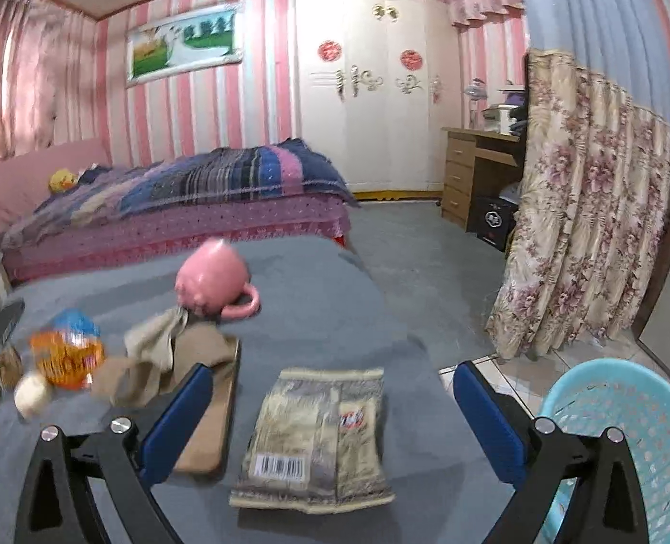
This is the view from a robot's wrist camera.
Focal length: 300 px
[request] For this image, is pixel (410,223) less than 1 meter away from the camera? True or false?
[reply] false
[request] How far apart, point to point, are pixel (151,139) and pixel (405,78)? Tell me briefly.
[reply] 2.64 meters or so.
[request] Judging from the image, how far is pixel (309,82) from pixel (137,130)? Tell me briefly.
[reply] Approximately 1.94 meters.
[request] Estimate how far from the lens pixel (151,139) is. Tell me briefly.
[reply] The depth is 2.48 meters.
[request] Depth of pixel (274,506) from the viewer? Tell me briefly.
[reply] 0.13 meters.
